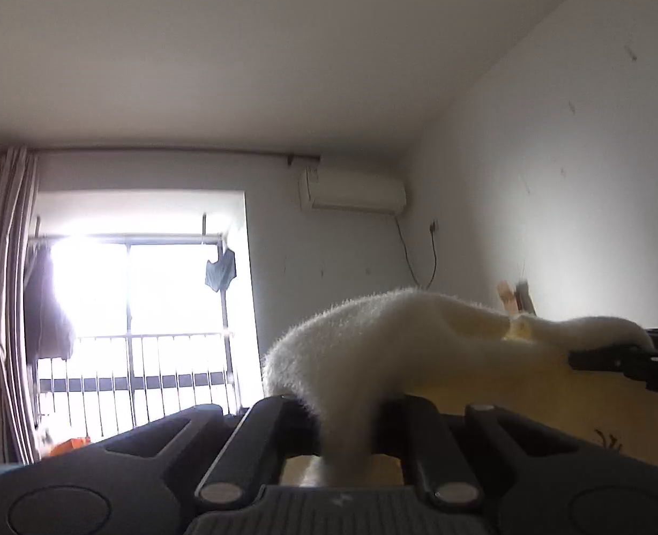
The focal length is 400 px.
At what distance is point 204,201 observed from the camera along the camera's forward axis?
8.639ft

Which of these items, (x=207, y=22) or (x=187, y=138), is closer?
(x=207, y=22)

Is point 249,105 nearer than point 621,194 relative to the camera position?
No

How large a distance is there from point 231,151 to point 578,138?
2189 millimetres

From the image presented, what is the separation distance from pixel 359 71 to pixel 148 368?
2.458m

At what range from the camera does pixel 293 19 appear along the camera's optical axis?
65.58 inches

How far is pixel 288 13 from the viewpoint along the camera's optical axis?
1626mm

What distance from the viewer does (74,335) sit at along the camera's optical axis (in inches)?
91.71

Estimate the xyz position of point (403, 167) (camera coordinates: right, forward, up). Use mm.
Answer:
(549, 2870, 742)

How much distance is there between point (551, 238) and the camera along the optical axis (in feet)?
5.664

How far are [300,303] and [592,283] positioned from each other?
1.664 m

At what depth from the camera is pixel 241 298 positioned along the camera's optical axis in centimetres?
259.0

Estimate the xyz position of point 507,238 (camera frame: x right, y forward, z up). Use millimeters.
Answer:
(953, 1997, 163)

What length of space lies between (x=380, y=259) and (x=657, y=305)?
1.834m

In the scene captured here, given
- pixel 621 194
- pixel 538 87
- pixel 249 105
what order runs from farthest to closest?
pixel 249 105 > pixel 538 87 > pixel 621 194

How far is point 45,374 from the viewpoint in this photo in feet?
7.370

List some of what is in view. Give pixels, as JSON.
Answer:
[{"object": "cream fleece garment", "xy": [390, 339]}, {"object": "window", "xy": [139, 334]}]

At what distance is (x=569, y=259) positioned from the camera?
1.632 meters
